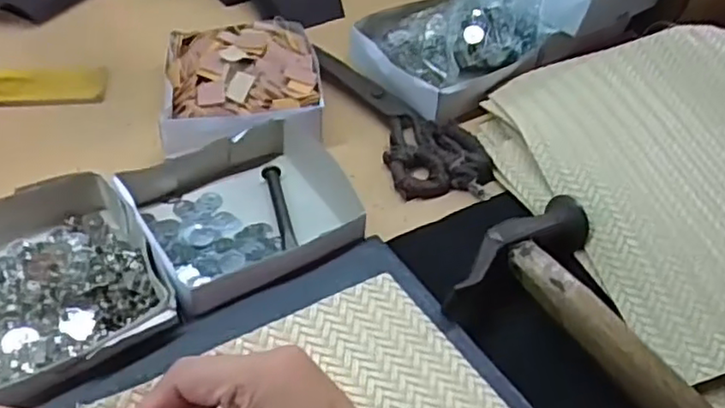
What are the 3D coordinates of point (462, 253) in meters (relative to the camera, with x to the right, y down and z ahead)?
(0.071, 0.035, 0.471)

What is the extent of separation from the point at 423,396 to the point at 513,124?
10.00 inches

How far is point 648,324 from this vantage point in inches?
16.98

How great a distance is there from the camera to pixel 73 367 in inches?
14.14

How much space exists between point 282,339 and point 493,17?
37.4cm

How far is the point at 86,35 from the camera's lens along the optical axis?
629mm

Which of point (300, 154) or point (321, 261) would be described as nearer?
point (321, 261)

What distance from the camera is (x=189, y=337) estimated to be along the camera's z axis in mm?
396

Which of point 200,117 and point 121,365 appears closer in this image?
point 121,365

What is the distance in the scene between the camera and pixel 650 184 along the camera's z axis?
0.480m

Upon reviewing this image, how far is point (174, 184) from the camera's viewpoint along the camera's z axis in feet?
1.611

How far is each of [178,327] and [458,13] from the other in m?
0.389

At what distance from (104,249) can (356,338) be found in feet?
0.616

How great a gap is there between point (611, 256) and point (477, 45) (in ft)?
0.795

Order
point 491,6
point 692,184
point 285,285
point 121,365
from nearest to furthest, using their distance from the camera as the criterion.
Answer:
point 121,365
point 285,285
point 692,184
point 491,6

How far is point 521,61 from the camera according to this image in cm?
60.5

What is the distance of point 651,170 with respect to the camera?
49.2cm

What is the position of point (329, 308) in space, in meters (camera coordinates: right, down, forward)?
(-0.020, 0.064, 0.407)

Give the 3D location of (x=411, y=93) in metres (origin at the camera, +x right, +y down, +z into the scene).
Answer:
(0.042, -0.095, 0.568)

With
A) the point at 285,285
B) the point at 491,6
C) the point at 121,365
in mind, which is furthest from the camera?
the point at 491,6

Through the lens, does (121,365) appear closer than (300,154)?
Yes

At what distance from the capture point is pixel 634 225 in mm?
460

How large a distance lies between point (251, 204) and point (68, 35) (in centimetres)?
28.5
